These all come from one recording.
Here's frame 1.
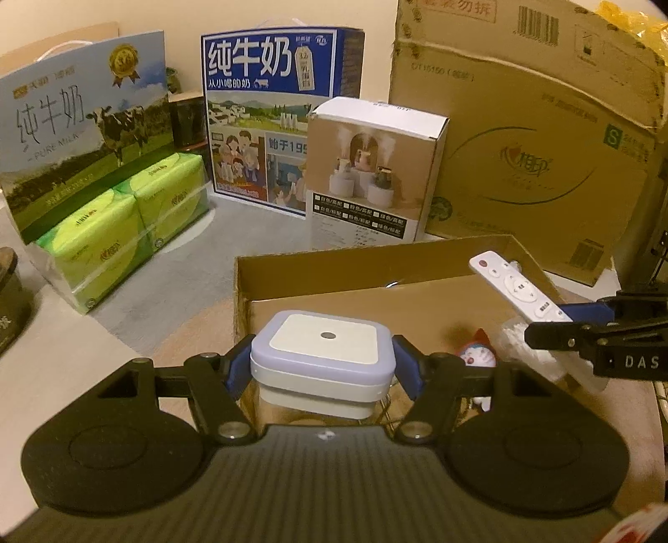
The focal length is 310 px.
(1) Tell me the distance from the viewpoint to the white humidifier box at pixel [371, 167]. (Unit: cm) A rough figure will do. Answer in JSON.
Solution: {"result_cm": 30}
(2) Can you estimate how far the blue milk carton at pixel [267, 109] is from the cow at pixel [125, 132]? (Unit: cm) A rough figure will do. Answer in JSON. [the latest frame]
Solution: {"result_cm": 20}
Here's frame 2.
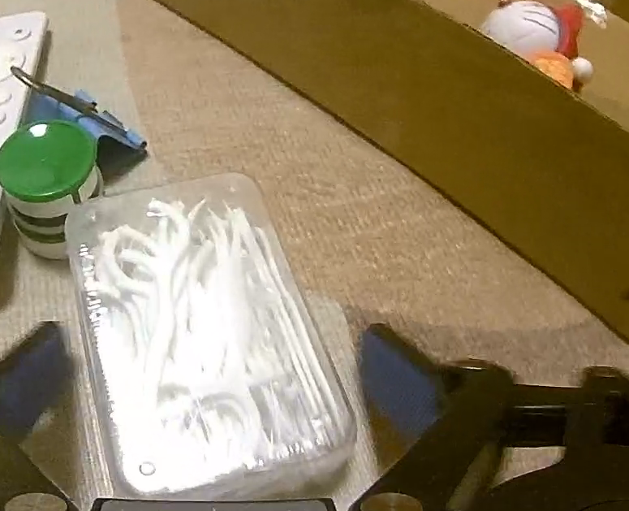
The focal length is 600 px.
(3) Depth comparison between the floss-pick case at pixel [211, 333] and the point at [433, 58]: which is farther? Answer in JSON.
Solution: {"result": "point at [433, 58]"}
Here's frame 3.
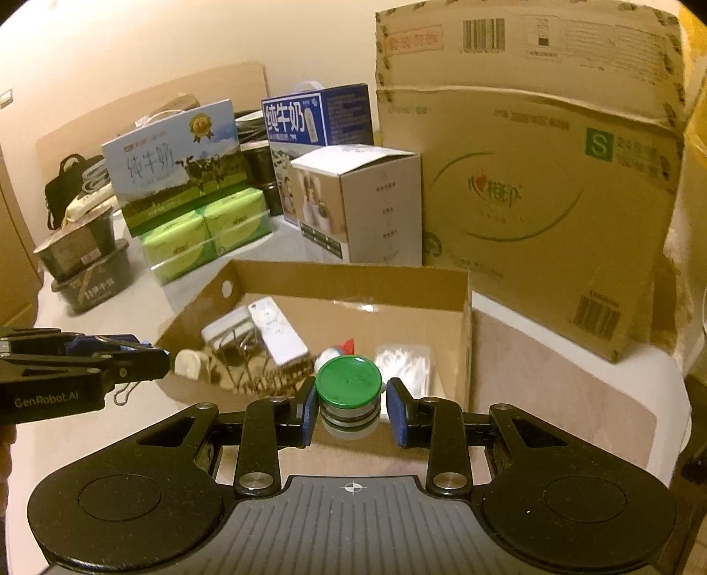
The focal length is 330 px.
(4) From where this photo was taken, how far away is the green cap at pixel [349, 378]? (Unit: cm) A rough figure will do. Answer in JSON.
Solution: {"result_cm": 13}
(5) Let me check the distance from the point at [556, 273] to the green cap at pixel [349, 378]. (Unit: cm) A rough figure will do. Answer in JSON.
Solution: {"result_cm": 31}
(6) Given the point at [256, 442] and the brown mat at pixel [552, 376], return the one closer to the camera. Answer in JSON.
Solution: {"result": "point at [256, 442]"}
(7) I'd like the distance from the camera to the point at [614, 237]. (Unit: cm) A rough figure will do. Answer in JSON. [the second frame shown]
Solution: {"result_cm": 17}
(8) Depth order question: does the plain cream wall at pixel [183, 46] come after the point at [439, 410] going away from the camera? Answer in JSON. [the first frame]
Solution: {"result": true}
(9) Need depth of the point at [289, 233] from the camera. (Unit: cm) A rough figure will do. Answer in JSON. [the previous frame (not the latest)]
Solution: {"result_cm": 20}
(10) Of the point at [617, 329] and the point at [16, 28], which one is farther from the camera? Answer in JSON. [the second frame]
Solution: {"result": "point at [16, 28]"}
